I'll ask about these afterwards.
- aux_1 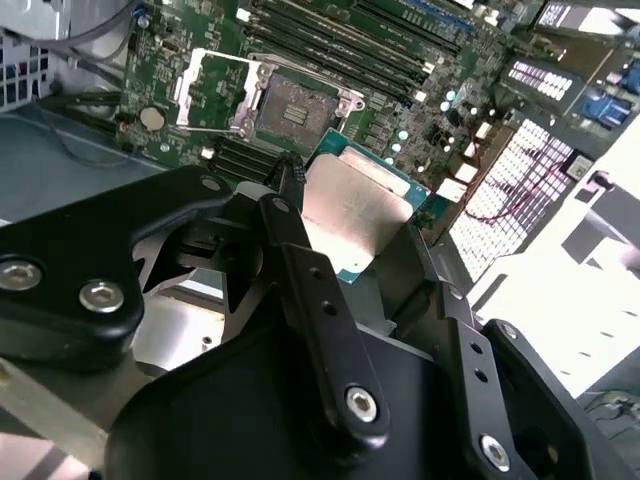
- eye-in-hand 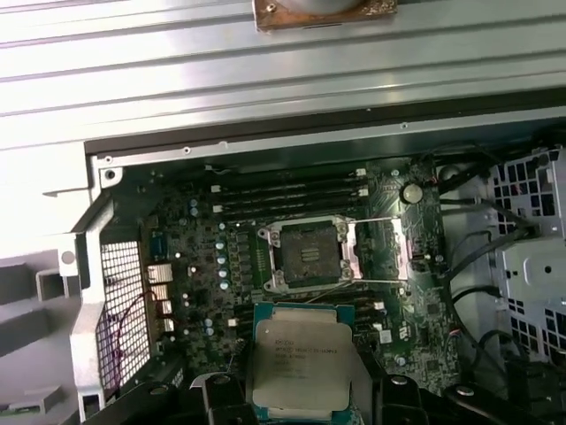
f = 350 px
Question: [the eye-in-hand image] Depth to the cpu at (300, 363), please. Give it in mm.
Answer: 153

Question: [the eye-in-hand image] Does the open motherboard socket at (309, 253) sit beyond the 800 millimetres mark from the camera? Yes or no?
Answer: No.

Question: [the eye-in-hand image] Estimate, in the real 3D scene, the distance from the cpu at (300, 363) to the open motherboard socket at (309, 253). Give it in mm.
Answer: 215

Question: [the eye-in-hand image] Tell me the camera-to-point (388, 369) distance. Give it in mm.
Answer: 365

